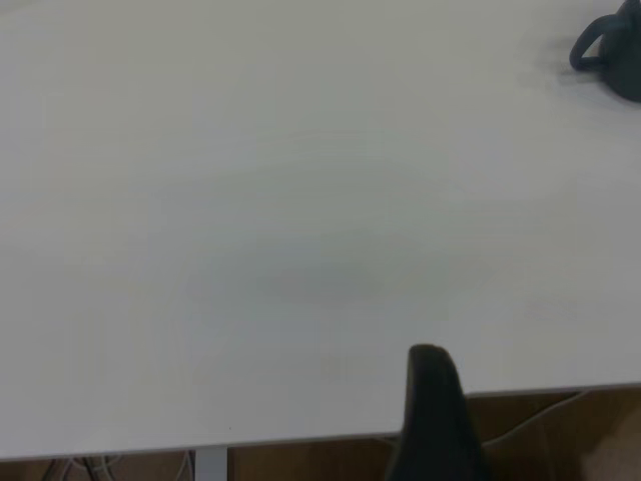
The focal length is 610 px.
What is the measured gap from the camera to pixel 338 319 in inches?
19.17

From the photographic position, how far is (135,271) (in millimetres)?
507

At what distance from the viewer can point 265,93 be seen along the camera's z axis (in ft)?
1.92

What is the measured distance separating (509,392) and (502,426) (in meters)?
0.93

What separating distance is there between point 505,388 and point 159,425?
0.26 metres

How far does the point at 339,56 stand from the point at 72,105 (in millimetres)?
257

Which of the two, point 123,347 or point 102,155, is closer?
point 123,347

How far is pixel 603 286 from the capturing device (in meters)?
0.50

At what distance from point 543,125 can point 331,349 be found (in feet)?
0.94

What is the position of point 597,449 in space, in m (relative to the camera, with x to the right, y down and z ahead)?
(0.566, 0.423, 1.299)

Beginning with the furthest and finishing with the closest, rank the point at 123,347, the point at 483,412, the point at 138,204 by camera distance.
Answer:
the point at 483,412, the point at 138,204, the point at 123,347

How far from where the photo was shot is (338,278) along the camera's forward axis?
50.2 centimetres

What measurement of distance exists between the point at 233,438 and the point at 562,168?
1.175 ft

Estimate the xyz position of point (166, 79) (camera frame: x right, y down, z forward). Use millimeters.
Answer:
(-154, -162, 592)

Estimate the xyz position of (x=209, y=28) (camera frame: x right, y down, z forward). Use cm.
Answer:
(-11.8, -22.0, 61.9)

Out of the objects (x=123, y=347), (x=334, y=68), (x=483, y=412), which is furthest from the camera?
(x=483, y=412)

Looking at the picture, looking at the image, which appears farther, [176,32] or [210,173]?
[176,32]

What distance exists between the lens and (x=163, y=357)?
1.561ft

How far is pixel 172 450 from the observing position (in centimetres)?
45.3

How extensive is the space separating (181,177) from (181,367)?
6.74 inches

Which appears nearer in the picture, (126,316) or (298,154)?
(126,316)

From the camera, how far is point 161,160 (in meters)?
0.55

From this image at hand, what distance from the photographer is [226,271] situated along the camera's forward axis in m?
0.51
